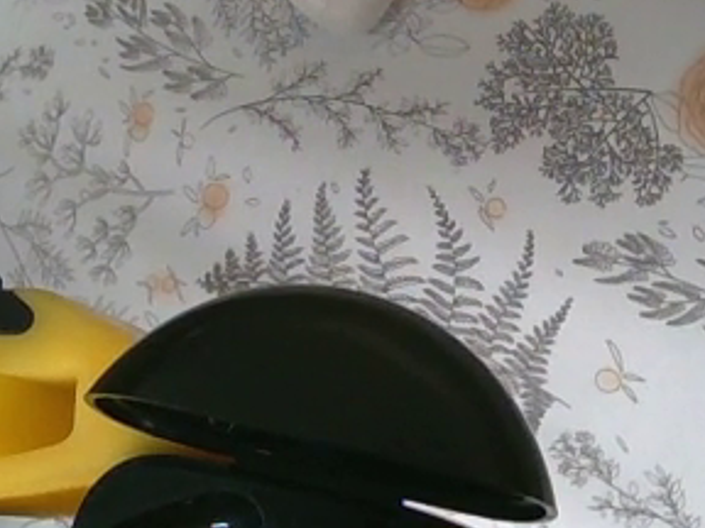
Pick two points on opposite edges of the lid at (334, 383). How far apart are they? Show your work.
Physical size ≈ 2.0 cm
Edges: (315, 490), (351, 291)
Size in pixels = √((351 - 315)² + (490 - 291)²) = 202 px
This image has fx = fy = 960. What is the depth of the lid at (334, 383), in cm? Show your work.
Depth = focal length × physical size / size in pixels = 960 × 2.0 / 202 = 9.5 cm
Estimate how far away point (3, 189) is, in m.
0.470
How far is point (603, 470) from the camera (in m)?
0.322
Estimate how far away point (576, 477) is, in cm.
32.6
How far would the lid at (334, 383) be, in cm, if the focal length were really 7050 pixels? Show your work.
Depth = focal length × physical size / size in pixels = 7050 × 2.0 / 202 = 69.8 cm
